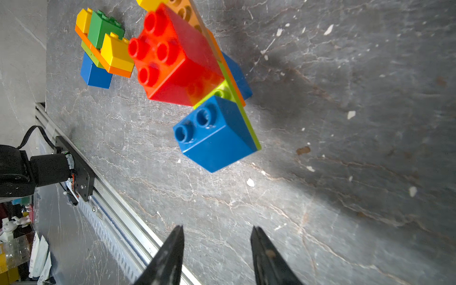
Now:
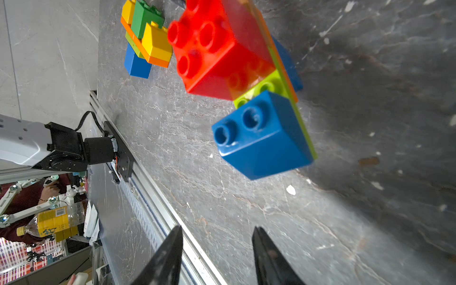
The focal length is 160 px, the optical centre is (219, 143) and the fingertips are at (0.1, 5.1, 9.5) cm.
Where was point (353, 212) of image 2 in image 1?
[297, 193]
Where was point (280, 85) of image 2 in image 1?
[229, 92]
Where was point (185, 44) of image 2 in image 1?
[144, 58]
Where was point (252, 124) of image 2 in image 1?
[203, 122]
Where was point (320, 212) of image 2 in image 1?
[274, 198]
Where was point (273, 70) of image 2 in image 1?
[222, 80]
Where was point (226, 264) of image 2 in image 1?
[199, 265]
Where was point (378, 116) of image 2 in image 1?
[305, 115]
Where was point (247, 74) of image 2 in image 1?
[202, 84]
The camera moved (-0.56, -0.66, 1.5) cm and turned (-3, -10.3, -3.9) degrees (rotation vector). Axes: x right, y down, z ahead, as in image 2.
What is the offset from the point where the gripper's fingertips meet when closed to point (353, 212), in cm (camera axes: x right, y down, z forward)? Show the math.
In image 1: (297, 193)
Lens distortion: small
With the camera's turn undone = (297, 193) rotated by (3, 10.3, 3.9) degrees = (331, 196)
Parallax in x = 331 - 353 = -22 px
Pixels from centre = 331 - 219 = 112 px
Depth = (focal length × move right - pixels from centre × move ahead) / parallax = (160 × (-0.56) - 112 × 1.5) / (-22) = (-89.6 - 168) / (-22) = -257.6 / (-22) = 11.7 cm
Right of the camera ≈ 9.9 cm
Down from the camera ≈ 4.8 cm
Offset = (right, down, depth) - fingertips = (9.9, 4.8, 11.7) - (0.1, 5.1, 9.5) = (9.8, -0.3, 2.2) cm
Would the fingertips close on that exact spot? no
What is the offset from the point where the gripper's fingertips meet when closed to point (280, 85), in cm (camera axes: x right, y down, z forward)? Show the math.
In image 1: (229, 92)
Lens distortion: small
With the camera's turn undone = (229, 92) rotated by (3, 10.3, 3.9) degrees = (263, 83)
Parallax in x = 263 - 280 = -17 px
Pixels from centre = 263 - 219 = 44 px
Depth = (focal length × move right - pixels from centre × move ahead) / parallax = (160 × (-0.56) - 44 × 1.5) / (-17) = (-89.6 - 66) / (-17) = -155.6 / (-17) = 9.2 cm
Right of the camera ≈ 3.5 cm
Down from the camera ≈ -3.1 cm
Offset = (right, down, depth) - fingertips = (3.5, -3.1, 9.2) - (0.1, 5.1, 9.5) = (3.4, -8.2, -0.3) cm
Would the fingertips close on that exact spot? no
